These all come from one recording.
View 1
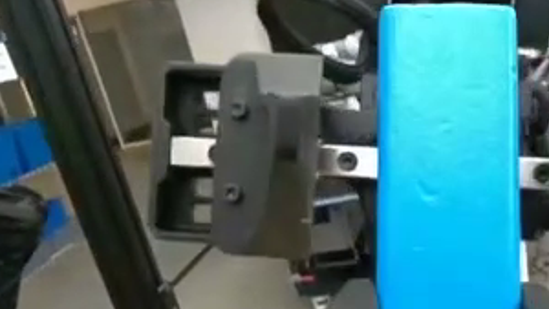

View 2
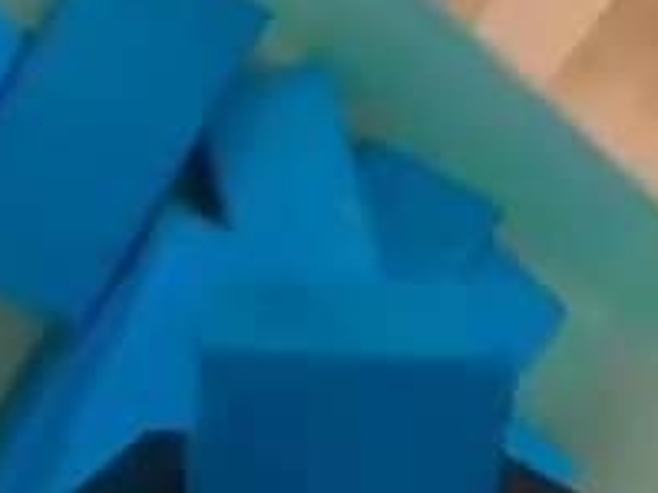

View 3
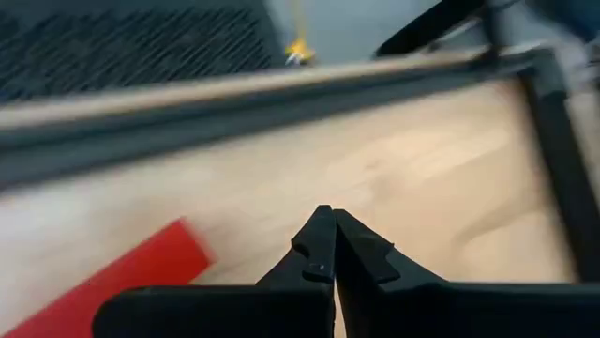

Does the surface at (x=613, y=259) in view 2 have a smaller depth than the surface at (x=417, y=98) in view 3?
yes
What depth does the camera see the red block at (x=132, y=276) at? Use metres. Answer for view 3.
0.123 m
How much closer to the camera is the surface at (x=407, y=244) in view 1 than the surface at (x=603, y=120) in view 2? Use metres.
0.146 m
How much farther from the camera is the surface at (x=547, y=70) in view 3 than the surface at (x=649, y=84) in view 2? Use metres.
0.088 m
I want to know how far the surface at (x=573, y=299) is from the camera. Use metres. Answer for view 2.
0.240 m
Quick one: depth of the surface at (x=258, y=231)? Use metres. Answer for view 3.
0.165 m
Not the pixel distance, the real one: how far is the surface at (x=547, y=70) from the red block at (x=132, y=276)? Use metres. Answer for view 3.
0.422 m
